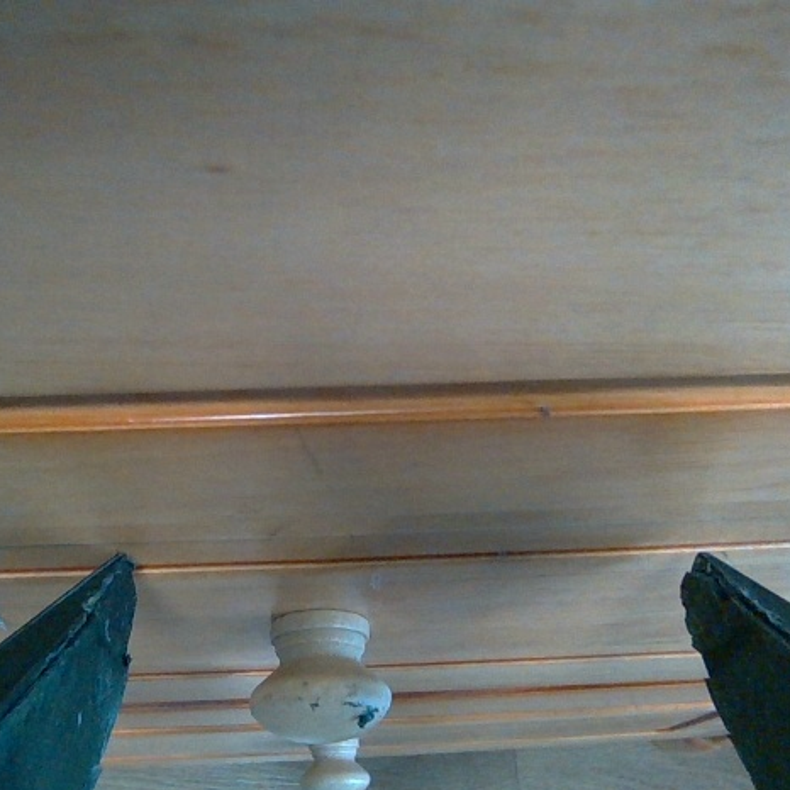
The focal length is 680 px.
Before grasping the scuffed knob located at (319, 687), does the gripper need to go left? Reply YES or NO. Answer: YES
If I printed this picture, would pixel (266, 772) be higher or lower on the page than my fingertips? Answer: lower
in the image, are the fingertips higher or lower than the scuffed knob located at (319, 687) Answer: higher
